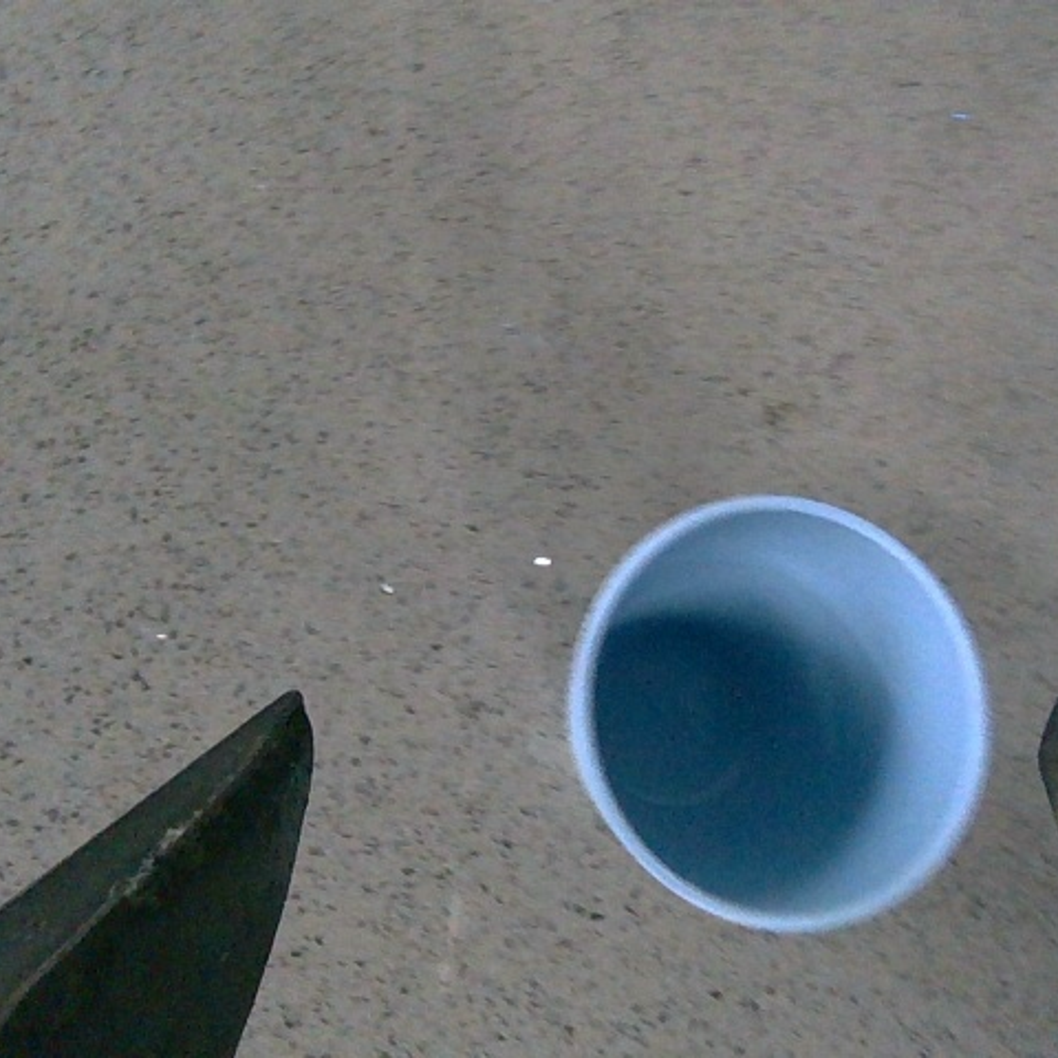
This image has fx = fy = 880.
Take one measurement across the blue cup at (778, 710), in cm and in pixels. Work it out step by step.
True size ~ 7.6 cm
Edges: (625, 557), (936, 867)
Size in pixels = sqrt((936 - 625)**2 + (867 - 557)**2) = 439 px
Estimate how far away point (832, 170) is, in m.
0.320
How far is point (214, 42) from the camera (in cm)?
30.6
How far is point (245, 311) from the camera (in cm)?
27.7
